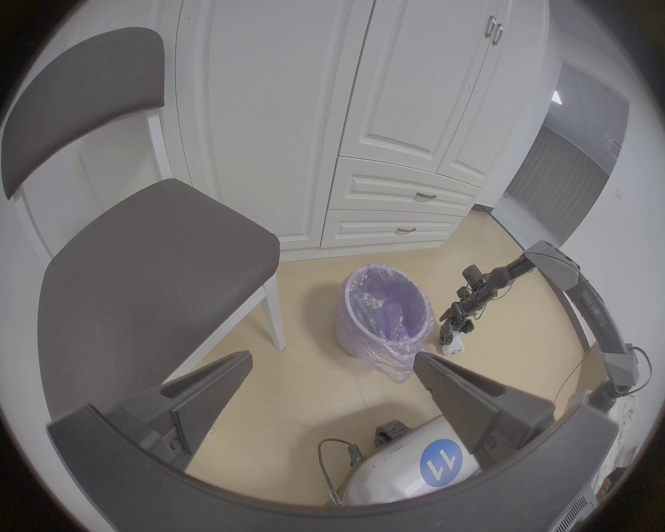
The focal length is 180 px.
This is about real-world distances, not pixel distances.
How long would a straight line from the point at [304, 226] to the point at [319, 185] be? A rough figure will do. Tell me briefly. Around 162 millimetres, point to point.
The point at [231, 268] is how far from the point at [175, 292]? A rough figure will do. Tell me briefly. 62 millimetres or so.
Depth estimate for the point at [175, 292], please. A rough figure will do. Answer in a sentence. That's 139 millimetres.
